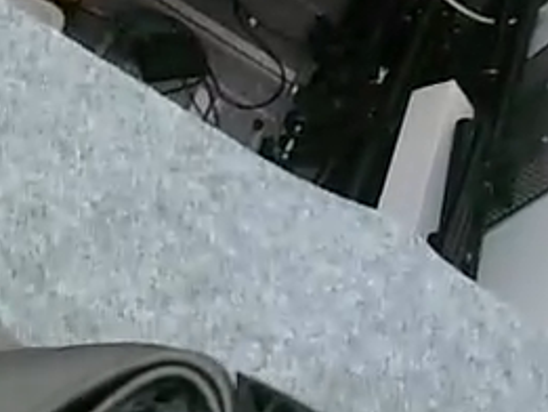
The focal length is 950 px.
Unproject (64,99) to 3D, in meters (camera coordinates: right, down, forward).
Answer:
(-0.073, -0.037, 0.333)

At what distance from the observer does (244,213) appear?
13.52 inches

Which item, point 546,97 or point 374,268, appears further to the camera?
point 546,97

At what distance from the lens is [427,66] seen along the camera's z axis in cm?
115.8

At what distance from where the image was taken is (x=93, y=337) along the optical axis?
30.4 cm

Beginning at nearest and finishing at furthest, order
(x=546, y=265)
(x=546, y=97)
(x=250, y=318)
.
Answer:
(x=250, y=318), (x=546, y=265), (x=546, y=97)

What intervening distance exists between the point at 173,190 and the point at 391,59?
0.879 metres

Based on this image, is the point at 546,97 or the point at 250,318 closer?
the point at 250,318

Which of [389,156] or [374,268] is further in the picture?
[389,156]

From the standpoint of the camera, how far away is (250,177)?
0.350m

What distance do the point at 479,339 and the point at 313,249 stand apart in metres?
0.074

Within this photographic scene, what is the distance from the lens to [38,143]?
322mm

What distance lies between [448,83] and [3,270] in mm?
857

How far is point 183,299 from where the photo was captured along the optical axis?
0.321 metres

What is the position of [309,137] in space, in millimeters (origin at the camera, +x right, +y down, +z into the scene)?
(41, -78, 1102)

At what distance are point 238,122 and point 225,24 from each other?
13.3 centimetres

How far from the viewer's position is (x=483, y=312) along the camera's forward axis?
14.41 inches

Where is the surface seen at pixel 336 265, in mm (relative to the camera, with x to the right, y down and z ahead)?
(23, 22, 349)

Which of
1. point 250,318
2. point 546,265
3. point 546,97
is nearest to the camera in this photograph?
point 250,318

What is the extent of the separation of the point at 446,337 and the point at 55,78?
0.558 feet

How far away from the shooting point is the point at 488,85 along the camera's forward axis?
110.9 centimetres

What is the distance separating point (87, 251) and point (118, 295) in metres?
0.018

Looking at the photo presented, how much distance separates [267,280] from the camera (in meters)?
0.336
